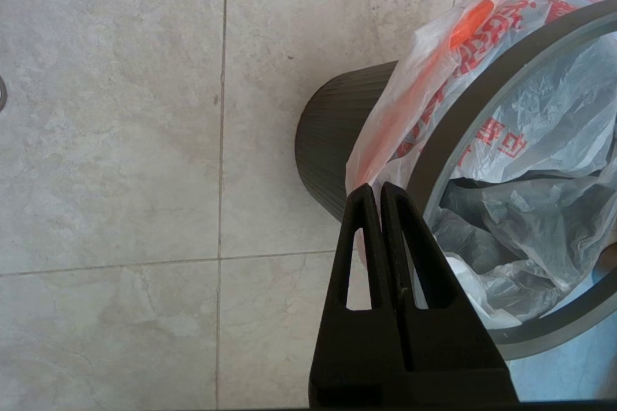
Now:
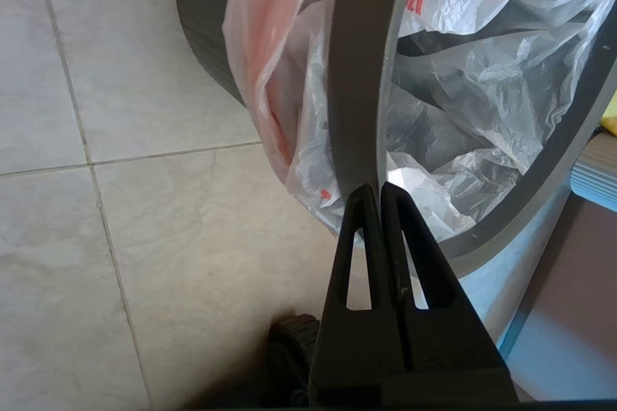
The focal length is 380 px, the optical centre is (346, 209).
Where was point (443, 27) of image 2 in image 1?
[476, 176]
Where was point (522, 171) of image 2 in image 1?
[554, 282]
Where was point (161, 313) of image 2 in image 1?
[242, 389]
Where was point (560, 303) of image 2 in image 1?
out of view
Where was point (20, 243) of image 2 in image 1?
[161, 313]
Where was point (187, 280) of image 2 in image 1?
[267, 362]
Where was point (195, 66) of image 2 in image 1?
[301, 193]
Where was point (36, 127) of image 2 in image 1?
[193, 231]
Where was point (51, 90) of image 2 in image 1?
[208, 207]
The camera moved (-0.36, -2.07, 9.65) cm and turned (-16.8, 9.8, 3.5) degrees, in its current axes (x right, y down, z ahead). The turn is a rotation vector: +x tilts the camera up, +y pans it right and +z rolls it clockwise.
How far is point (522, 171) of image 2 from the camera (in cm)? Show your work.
In image 1: (554, 282)
Lens distortion: small
Without the rotation = (554, 282) rotated by (16.8, -9.8, -3.5) degrees = (475, 158)
Disparity in x = 475 − 522 = -47 px
Pixels from centre = 475 − 346 = 129 px
Depth = (focal length × move right − pixels from centre × move ahead) ÷ disparity = (380 × (-0.36) − 129 × 9.65) ÷ (-47) = (-136.8 − 1244.85) ÷ (-47) = -1381.65 ÷ (-47) = 29.4 cm
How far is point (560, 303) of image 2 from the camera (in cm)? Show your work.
In image 1: out of view, so can't triangulate
Depth by eye ≈ 118.6 cm
